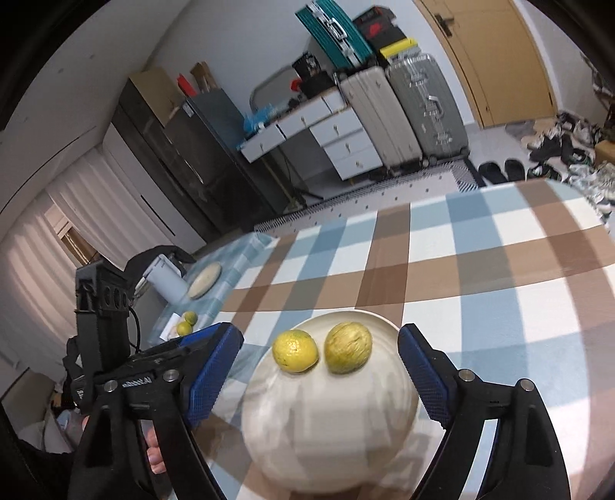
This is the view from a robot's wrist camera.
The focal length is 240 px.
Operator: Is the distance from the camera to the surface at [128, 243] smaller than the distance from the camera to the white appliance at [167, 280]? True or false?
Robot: false
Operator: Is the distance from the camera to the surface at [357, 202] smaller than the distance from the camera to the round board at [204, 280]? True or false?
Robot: false
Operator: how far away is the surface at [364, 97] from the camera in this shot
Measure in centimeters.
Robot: 122.7 cm
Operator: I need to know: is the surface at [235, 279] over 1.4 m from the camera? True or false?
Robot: false
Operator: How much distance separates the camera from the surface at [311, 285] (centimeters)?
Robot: 38.1 cm
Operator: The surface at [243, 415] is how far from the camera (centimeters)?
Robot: 22.0 cm
